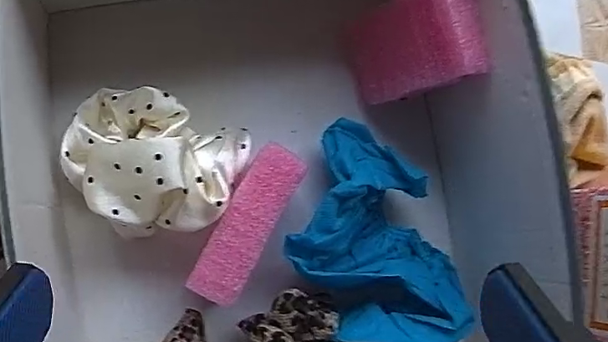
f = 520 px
[request] Compute the depth of the dotted scrunchie in camera coordinates. I need it in millimeters. Leave out the unit.
[reply] 186
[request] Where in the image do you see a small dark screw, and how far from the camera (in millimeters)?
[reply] Small dark screw not found.
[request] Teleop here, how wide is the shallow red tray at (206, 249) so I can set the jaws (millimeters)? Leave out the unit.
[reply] No shallow red tray in this image.
[request] Locate a pink foam block and estimate the distance from the camera (millimeters).
[reply] (249, 221), 205 mm
[request] Range to the white box at (520, 86) (millimeters)? Leave out the unit.
[reply] 198
